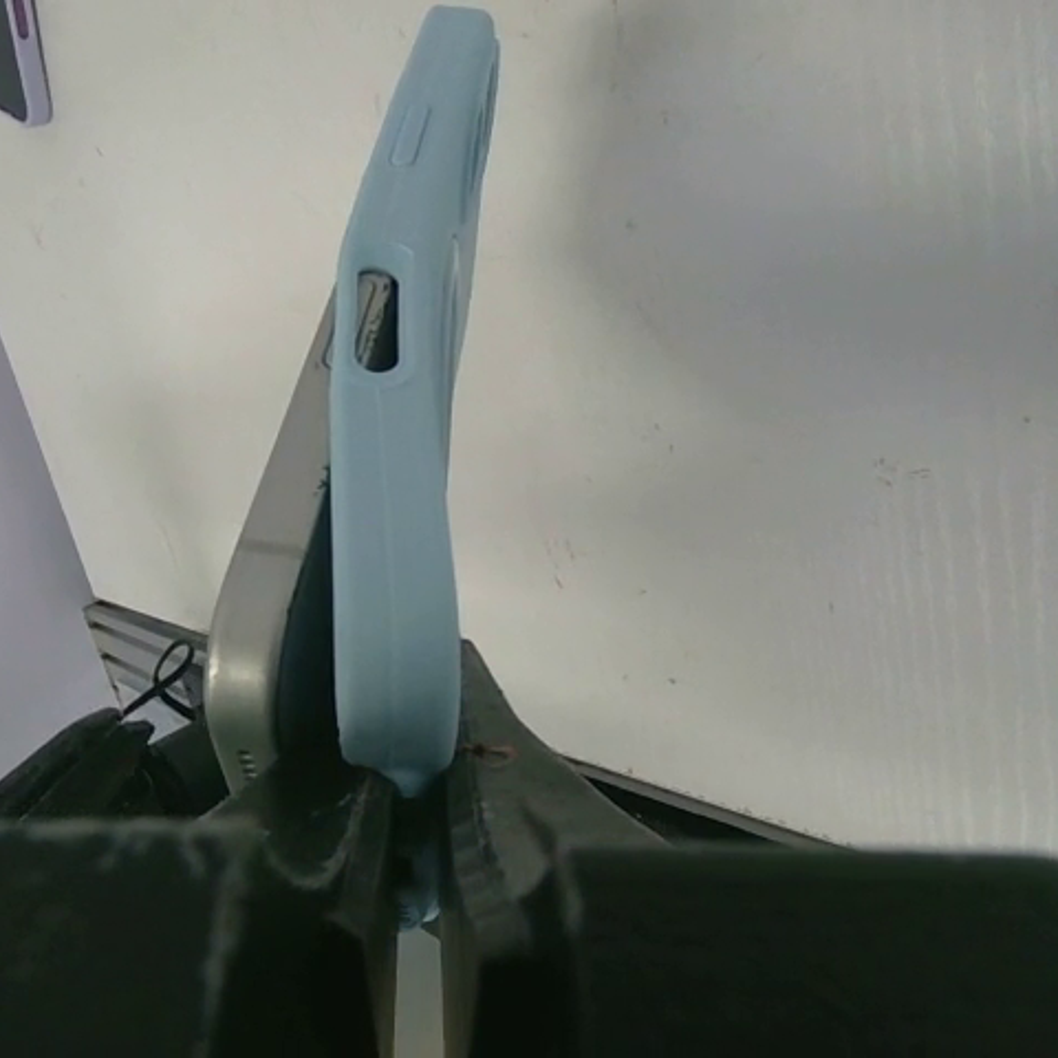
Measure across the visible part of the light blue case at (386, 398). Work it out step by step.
Real size ~ 1.3 cm
Edges: (331, 395), (450, 402)
Apparent size = sqrt((450 - 331)**2 + (402 - 395)**2) = 119 px
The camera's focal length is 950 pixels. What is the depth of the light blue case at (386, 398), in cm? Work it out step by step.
Depth = focal length * real size / apparent size = 950 * 1.3 / 119 = 10.4 cm
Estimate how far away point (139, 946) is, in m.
0.031
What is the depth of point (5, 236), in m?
0.621
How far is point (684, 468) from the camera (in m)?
0.250
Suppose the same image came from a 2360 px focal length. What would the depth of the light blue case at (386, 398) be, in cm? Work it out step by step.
Depth = focal length * real size / apparent size = 2360 * 1.3 / 119 = 25.8 cm
